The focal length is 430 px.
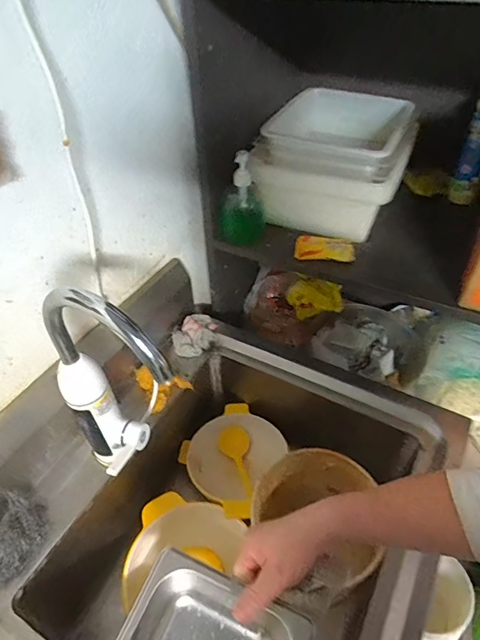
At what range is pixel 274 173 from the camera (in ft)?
2.687

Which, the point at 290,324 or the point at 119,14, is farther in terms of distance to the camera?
the point at 290,324

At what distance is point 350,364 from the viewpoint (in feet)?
3.476

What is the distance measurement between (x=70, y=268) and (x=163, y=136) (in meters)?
0.265

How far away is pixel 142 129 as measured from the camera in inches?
26.52

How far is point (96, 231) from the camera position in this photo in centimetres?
66.5

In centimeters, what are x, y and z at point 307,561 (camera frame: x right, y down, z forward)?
(6.3, 22.4, 40.1)

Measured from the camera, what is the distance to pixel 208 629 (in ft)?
1.455

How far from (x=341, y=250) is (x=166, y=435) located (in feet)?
1.631

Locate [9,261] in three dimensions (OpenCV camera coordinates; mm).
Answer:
(-298, -75, 558)

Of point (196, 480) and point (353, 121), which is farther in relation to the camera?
point (353, 121)

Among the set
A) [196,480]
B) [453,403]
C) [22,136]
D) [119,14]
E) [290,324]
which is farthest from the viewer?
[290,324]

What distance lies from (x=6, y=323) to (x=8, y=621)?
1.244ft

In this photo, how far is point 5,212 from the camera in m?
0.525

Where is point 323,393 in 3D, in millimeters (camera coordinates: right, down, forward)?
(152, 133, 783)

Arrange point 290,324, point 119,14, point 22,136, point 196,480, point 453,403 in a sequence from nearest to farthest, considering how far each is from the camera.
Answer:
point 22,136 < point 119,14 < point 196,480 < point 453,403 < point 290,324

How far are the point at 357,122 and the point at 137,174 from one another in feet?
2.036

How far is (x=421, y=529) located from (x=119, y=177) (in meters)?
0.606

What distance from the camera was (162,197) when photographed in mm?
767

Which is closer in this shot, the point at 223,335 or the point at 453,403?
the point at 223,335

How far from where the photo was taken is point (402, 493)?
421mm

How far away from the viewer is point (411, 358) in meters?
1.161

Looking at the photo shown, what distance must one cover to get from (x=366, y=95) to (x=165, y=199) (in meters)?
0.530
